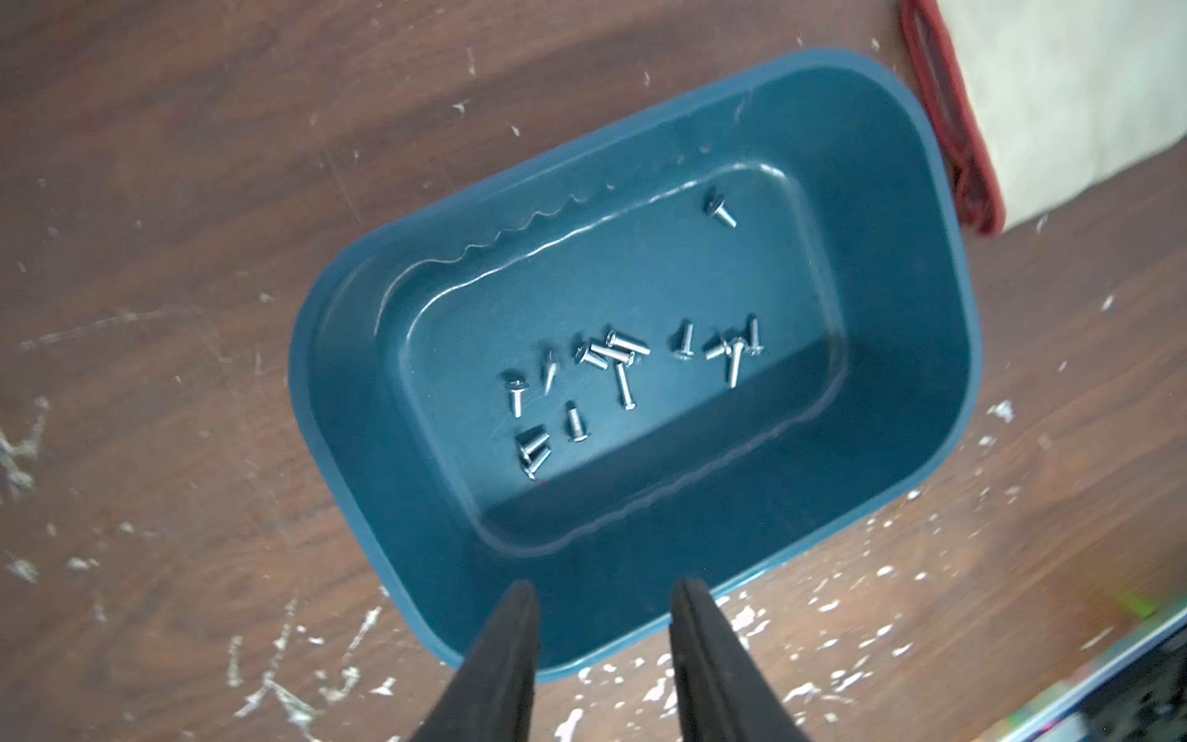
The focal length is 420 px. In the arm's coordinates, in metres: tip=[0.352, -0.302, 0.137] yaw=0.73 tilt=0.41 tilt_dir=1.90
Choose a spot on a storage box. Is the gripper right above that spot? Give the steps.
Storage box: pixel (347, 384)
Spot straight below the gripper: (559, 450)
Gap right in the picture: about -0.084 m
Gap up in the picture: about 0.038 m
Picture right, in the arm's axes = (cos(yaw), sin(yaw)) = (cos(0.73), sin(0.73)) = (0.745, 0.667)
Picture up, in the arm's axes = (-sin(yaw), cos(yaw)) = (-0.667, 0.745)
Move = gap right * picture right + gap up * picture up = -0.084 * (0.745, 0.667) + 0.038 * (-0.667, 0.745) = (-0.088, -0.028) m
Goal = tip + move = (0.352, -0.302) + (-0.088, -0.028) = (0.264, -0.330) m
Length of the move = sqrt((-0.088)^2 + (-0.028)^2) = 0.092 m
Lined up (within 0.02 m)? 0.092 >= 0.02, so no
